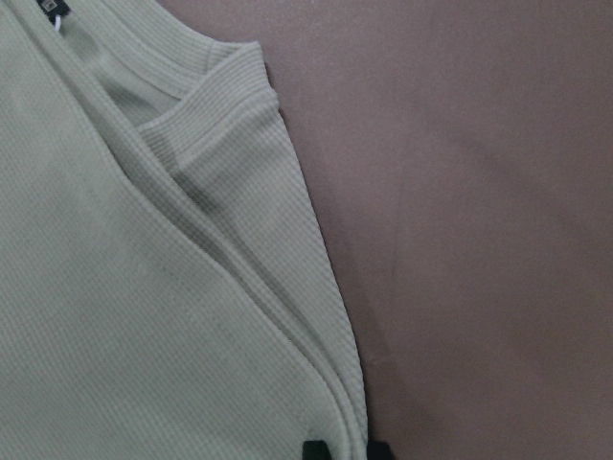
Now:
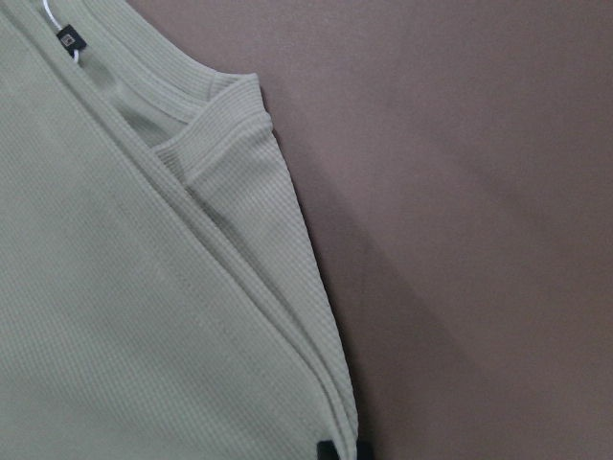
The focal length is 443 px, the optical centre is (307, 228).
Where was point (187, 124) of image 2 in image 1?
[180, 100]
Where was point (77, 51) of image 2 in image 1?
[59, 17]
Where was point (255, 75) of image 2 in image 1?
[257, 44]
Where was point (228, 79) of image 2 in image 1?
[227, 48]
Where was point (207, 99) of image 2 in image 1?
[204, 72]
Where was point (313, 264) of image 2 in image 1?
[325, 264]
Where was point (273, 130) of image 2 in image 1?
[279, 109]
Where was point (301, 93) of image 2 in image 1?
[313, 67]
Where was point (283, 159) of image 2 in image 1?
[291, 144]
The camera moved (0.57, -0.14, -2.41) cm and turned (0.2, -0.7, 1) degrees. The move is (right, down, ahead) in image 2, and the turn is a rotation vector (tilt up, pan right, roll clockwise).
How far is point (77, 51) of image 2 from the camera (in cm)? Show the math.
Match in image 1: (59, 17)
Lens distortion: small
Without the rotation = (59, 17) rotated by (-0.2, 0.7, -1) degrees = (63, 25)
Disparity in y = 25 − 51 = -26 px
Pixels from centre = 25 − 228 = -203 px
Depth = (focal length × move down − pixels from centre × move ahead) / disparity = (443 × (-0.14) − (-203) × (-2.41)) / (-26) = (-62.02 − 489.23) / (-26) = -551.25 / (-26) = 21.2 cm
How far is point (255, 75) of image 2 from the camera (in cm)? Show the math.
Match in image 1: (257, 44)
Lens distortion: small
Without the rotation = (257, 44) rotated by (-0.2, 0.7, -1) degrees = (259, 47)
Disparity in y = 47 − 75 = -28 px
Pixels from centre = 47 − 228 = -181 px
Depth = (focal length × move down − pixels from centre × move ahead) / disparity = (443 × (-0.14) − (-181) × (-2.41)) / (-28) = (-62.02 − 436.21) / (-28) = -498.23 / (-28) = 17.8 cm
